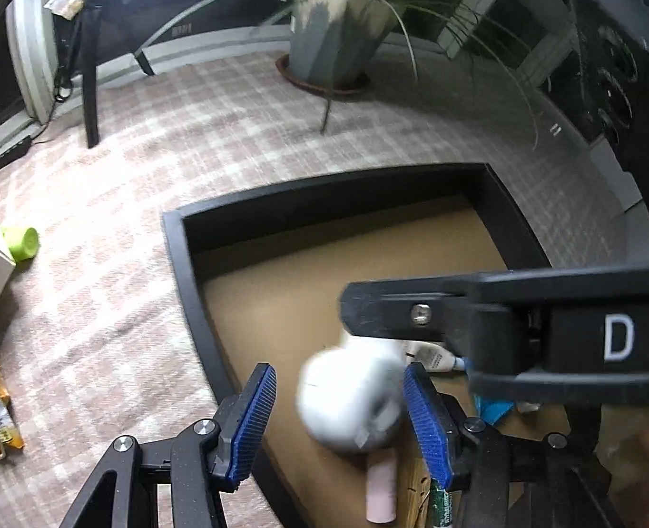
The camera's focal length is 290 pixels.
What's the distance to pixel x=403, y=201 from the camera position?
approx. 0.279 m
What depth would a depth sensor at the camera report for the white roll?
approx. 0.148 m
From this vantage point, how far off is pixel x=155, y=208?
approx. 0.228 m
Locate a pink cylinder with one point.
x=380, y=491
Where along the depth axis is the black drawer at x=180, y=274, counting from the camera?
approx. 0.165 m
